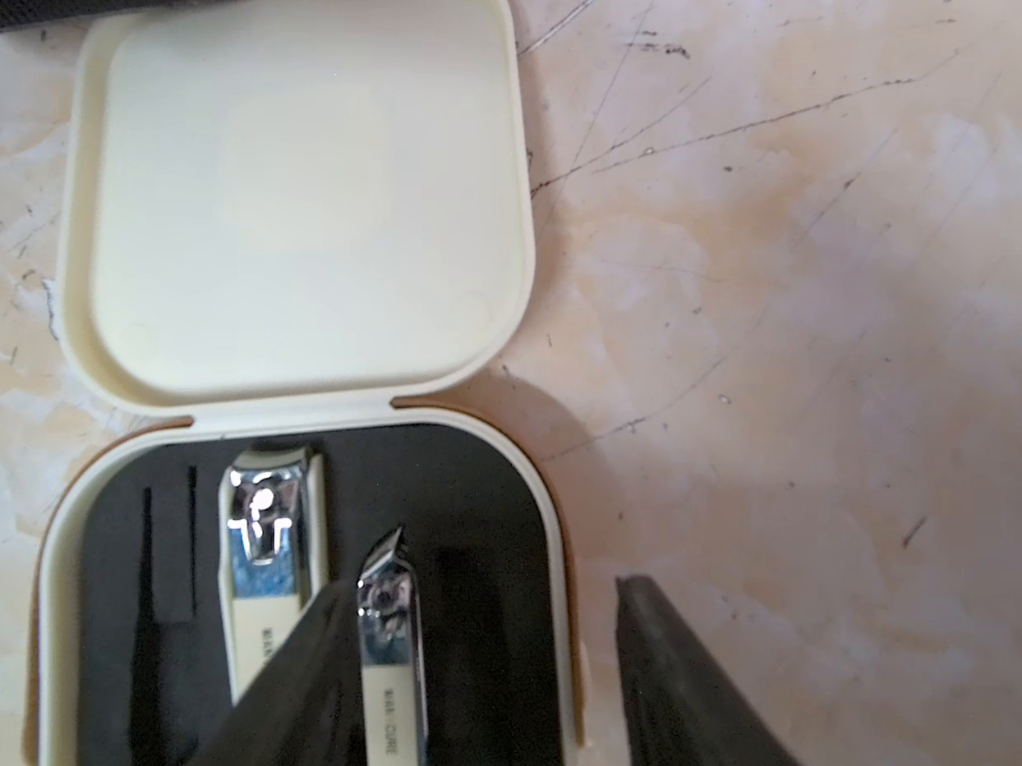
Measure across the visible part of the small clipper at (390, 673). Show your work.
Real size ≈ 1.3 cm
Edge pixels: (361, 675), (422, 671)
Size in pixels = √((422 - 361)² + (675 - 671)²) = 61 px
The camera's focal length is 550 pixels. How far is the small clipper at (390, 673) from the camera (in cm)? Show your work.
Distance = focal length · real size / size in pixels = 550 · 1.3 / 61 = 11.7 cm
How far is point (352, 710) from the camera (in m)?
0.114
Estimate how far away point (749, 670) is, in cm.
12.4
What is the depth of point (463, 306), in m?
0.134
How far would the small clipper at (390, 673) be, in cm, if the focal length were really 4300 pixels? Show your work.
Distance = focal length · real size / size in pixels = 4300 · 1.3 / 61 = 91.6 cm
